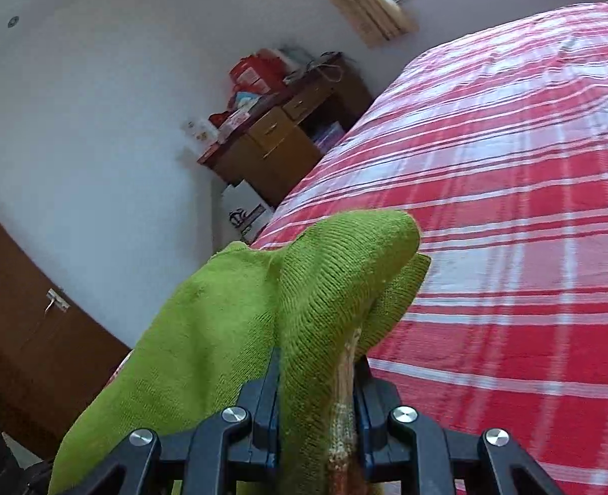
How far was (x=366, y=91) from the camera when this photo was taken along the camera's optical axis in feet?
6.632

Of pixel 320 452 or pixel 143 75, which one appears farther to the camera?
pixel 143 75

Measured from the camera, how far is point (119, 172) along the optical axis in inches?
62.89

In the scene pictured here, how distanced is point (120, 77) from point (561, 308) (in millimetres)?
2323

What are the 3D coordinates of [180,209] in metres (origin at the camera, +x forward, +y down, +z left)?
(1.809, -0.242, 0.762)

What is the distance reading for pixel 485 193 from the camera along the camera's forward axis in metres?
0.226

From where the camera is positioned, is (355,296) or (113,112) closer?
(355,296)

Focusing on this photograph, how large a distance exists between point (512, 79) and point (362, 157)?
0.931ft

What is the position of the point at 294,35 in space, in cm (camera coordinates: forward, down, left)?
(197.7, -163.8, 8.5)

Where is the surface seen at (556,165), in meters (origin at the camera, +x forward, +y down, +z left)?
(0.183, -0.073, -0.204)

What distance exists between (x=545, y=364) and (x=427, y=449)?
101 mm

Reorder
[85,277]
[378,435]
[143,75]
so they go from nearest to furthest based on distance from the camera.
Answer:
[378,435], [85,277], [143,75]

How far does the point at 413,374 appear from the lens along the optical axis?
16.0 centimetres

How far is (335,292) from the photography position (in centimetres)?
9.3

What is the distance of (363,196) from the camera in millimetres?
366

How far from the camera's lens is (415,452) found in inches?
2.28

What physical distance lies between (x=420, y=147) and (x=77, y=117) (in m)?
2.025

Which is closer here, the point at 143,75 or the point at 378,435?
the point at 378,435

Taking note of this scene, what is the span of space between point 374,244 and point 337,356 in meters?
0.038

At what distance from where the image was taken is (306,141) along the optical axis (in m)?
1.685

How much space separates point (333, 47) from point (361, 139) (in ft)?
6.128

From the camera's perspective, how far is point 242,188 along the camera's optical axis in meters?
1.822

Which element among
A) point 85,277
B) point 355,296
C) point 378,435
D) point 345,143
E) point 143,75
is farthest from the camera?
point 143,75
